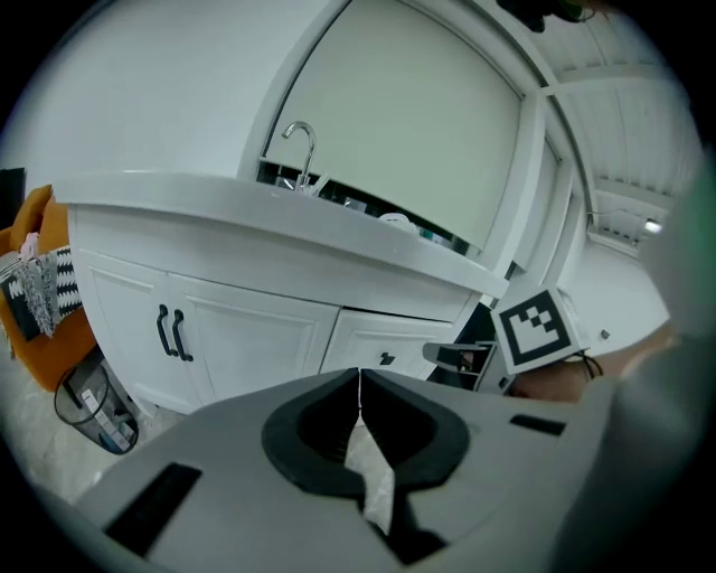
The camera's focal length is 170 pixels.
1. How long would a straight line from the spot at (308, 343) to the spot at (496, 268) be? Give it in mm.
They're about 1404 millimeters apart.
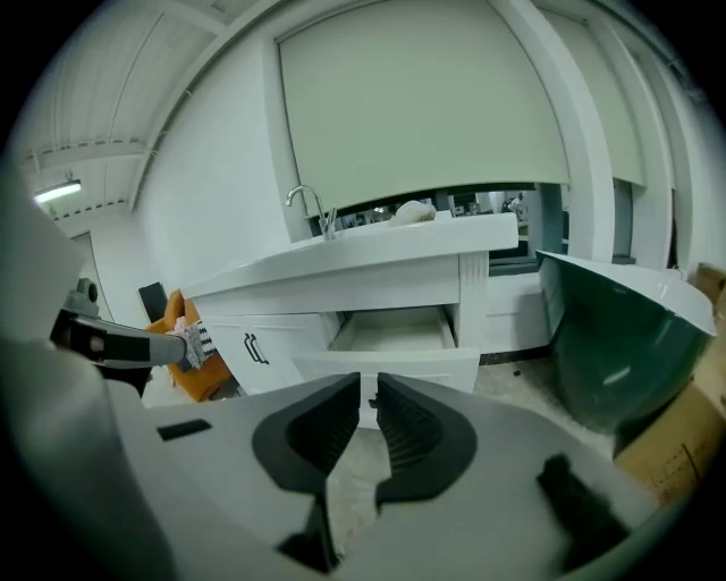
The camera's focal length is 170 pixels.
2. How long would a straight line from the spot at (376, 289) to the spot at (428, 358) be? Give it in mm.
They're about 151 millimeters apart.
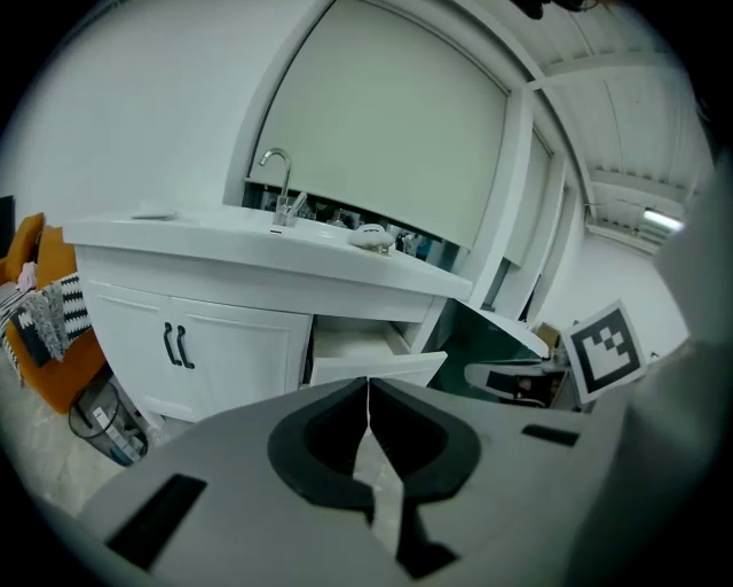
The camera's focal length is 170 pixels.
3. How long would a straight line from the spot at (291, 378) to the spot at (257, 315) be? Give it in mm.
They're about 201 millimeters apart.
